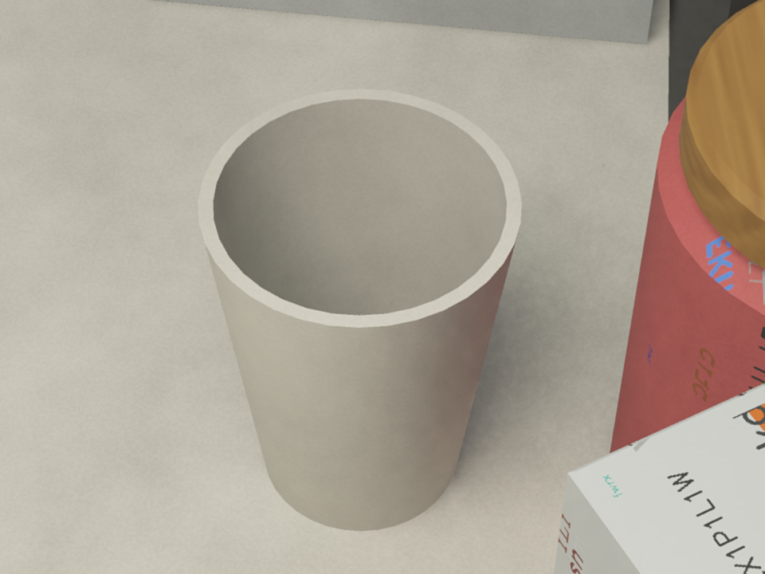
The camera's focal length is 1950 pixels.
Say whether the cup at (360, 247) is located less than 60 centimetres from the camera that shot this. Yes or no? yes
Now find how far point (642, 375) is from the cup at (360, 247). Roughly is fine. Say it as you would aloud. eight centimetres
What depth would a depth sensor at the camera report for point (642, 375)? Roughly is fine. Say it as you would aloud. thirty-nine centimetres
How far does the camera sit from point (296, 436)? Roughly is fine. Say it as you would aloud. forty-two centimetres
what depth is point (249, 403) at
Roughly is fine. Say it as you would aloud. forty-three centimetres
Tell me the distance between the camera and point (642, 394). Roughly is fine. Say it as you would aloud. forty centimetres
Give me the depth of point (340, 308). Roughly is fine. Say it as you would aloud. forty-five centimetres
Depth estimate for point (245, 304), please. Roughly is fine. Say it as you would aloud. thirty-eight centimetres
